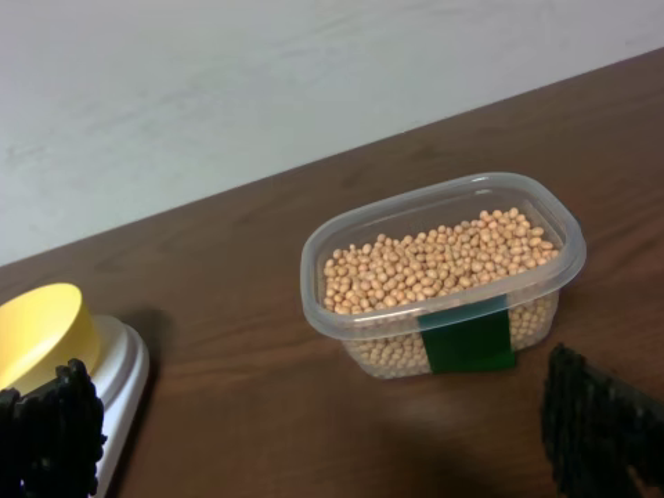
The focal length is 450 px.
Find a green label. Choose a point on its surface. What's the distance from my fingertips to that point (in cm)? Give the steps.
Where the fingertips would meet: pixel (310, 411), depth ≈ 9.5 cm
Green label: pixel (468, 345), depth ≈ 25.1 cm
Ahead = object depth - fingertip depth = 25.1 - 9.5 = 15.6 cm
Right of the fingertips ≈ 8.8 cm
Down from the fingertips ≈ 2.0 cm
Distance = √(ahead² + right² + down²) = √(15.6² + 8.8² + 2.0²) = 18.0 cm
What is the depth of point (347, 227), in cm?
31.9
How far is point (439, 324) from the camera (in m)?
0.229
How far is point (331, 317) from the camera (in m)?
0.245
